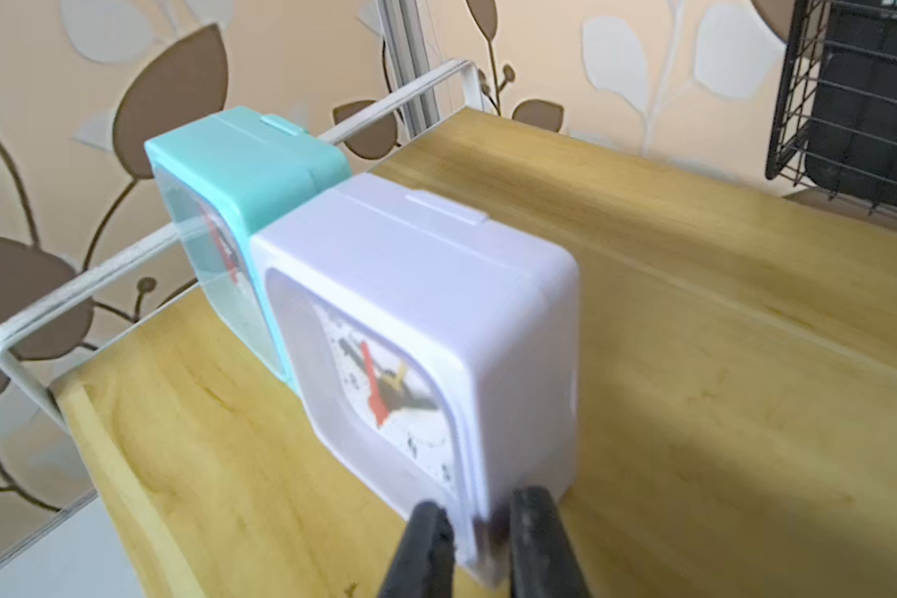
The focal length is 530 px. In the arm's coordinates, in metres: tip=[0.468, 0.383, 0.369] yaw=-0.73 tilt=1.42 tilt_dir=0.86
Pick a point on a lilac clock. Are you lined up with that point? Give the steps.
Lilac clock: at (439, 289)
Where the gripper would land if lowered vertically: (475, 530)
Gap right in the image ≈ 0.000 m
Gap up in the image ≈ 0.018 m
Image right, in the arm's axes = (cos(yaw), sin(yaw)) = (cos(-0.73), sin(-0.73)) = (0.745, -0.667)
Image up, in the arm's axes = (-sin(yaw), cos(yaw)) = (0.667, 0.745)
Move = gap right × image right + gap up × image up = 0.000 × (0.745, -0.667) + 0.018 × (0.667, 0.745) = (0.012, 0.013) m
Target = tip + move = (0.468, 0.383) + (0.012, 0.013) = (0.480, 0.396) m
Length of the move = √(0.012² + 0.013²) = 0.018 m
Lined up (within 0.02 m)? 0.018 < 0.02, so yes
